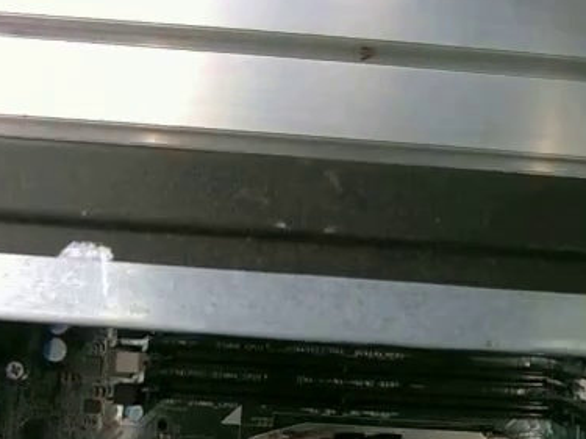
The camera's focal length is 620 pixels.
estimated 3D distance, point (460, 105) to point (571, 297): 18.8 cm.
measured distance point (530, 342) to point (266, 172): 3.3 cm.
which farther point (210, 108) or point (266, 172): Point (210, 108).
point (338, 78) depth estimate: 24.2 cm.
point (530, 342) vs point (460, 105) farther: Point (460, 105).
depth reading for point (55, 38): 24.5 cm.
